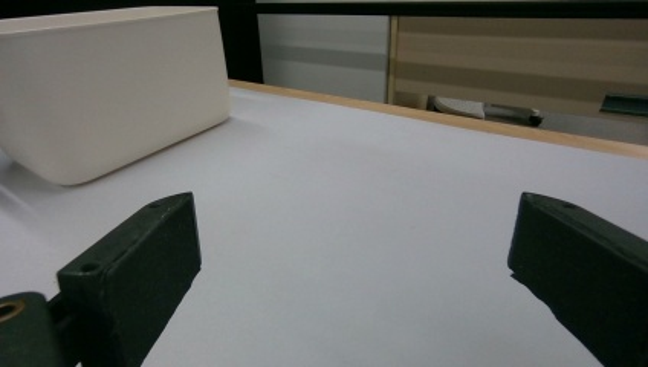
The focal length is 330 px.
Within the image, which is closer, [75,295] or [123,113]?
[75,295]

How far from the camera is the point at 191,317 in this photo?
202mm

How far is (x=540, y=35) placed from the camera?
1.180m

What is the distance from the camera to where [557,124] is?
5.809ft

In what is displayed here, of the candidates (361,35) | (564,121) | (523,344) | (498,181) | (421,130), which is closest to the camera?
(523,344)

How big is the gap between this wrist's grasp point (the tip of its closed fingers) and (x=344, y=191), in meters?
0.202

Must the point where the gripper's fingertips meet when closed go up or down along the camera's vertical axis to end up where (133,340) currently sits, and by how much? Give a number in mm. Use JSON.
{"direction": "down", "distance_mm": 22}

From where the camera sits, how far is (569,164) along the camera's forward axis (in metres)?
0.340

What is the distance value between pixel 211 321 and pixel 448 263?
0.160 metres

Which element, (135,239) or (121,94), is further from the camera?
(121,94)

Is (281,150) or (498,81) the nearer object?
(281,150)

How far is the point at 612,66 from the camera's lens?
1.112m

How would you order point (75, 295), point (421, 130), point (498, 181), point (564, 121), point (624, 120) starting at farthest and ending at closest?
point (564, 121)
point (624, 120)
point (421, 130)
point (498, 181)
point (75, 295)

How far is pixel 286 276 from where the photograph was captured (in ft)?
0.748

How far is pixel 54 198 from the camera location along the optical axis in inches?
12.81

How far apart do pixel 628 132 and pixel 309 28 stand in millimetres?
1499

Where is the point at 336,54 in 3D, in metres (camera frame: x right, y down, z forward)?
(0.069, -0.625, 1.593)

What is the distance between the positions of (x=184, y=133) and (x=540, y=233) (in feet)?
1.363

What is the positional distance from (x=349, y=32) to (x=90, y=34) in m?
1.379

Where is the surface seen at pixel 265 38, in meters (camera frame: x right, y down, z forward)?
(-0.305, -0.771, 1.756)

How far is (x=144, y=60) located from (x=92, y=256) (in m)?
0.353

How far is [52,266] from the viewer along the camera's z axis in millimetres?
243

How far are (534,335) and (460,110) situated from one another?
193.9 cm

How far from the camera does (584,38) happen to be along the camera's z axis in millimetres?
1119

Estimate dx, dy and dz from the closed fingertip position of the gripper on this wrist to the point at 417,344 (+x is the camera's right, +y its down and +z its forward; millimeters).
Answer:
(43, 80, 69)

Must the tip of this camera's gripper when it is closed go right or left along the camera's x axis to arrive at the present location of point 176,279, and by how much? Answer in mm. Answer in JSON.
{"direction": "left", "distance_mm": 45}

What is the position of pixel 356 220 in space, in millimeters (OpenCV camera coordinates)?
(28, 31, 276)
